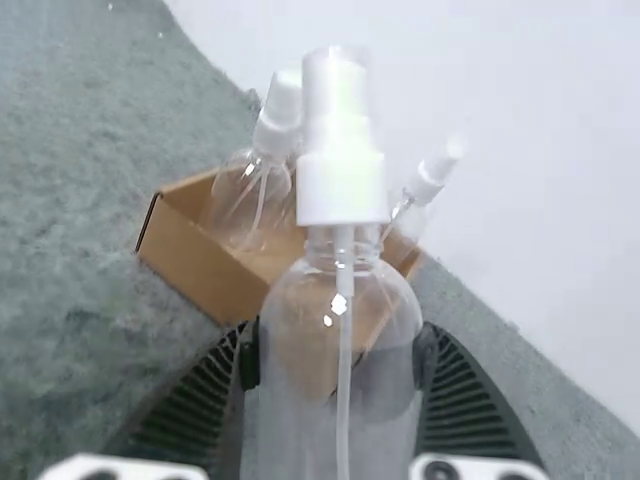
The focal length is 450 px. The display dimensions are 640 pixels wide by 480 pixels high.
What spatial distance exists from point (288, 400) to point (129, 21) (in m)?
0.561

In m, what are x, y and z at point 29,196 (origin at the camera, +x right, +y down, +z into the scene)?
(-0.179, -0.026, 0.269)

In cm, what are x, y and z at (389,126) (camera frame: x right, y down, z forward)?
(6.2, -12.0, 47.3)

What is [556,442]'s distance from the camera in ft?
1.125

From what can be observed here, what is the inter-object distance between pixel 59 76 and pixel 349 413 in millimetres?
398

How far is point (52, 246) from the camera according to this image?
9.90 inches

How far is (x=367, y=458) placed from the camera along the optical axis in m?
0.123

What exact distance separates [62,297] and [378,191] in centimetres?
19.2

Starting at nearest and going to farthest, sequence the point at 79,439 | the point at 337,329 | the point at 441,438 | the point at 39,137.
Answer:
the point at 441,438 < the point at 337,329 < the point at 79,439 < the point at 39,137

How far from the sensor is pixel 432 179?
0.278 meters

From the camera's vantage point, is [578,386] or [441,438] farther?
[578,386]

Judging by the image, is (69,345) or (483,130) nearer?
(69,345)

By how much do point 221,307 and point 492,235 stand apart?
0.289m

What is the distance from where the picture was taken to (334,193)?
11.5 centimetres

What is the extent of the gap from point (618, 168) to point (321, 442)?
372 millimetres

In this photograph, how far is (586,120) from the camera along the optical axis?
383 millimetres

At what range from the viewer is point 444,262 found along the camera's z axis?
472mm

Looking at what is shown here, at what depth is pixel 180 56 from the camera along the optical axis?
0.542 meters

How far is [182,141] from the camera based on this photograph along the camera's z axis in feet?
1.325

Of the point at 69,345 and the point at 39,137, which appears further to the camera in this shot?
the point at 39,137

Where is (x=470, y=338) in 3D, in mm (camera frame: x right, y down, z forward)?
(122, 85, 393)

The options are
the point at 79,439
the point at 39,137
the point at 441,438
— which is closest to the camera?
the point at 441,438

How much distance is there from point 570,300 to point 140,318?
36.9 cm
